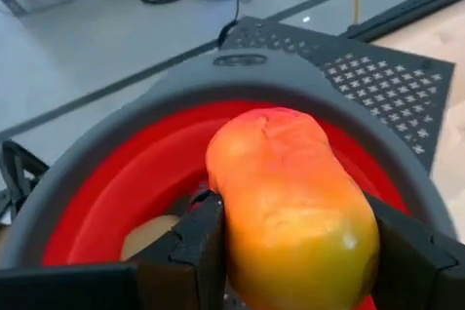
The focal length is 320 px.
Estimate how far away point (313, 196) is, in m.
0.082
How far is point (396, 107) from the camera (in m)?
0.270
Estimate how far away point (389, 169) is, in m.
0.159
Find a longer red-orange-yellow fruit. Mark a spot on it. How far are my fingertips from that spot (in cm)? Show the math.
Where the fingertips would meet: at (293, 202), depth ≈ 11.0 cm
Longer red-orange-yellow fruit: at (303, 230), depth ≈ 7.6 cm
Ahead = object depth - fingertip depth = 7.6 - 11.0 = -3.4 cm
Right of the fingertips ≈ -0.1 cm
Down from the fingertips ≈ 0.1 cm
Straight-line distance = √(ahead² + right² + down²) = √((-3.4)² + (-0.1)² + 0.1²) = 3.4 cm
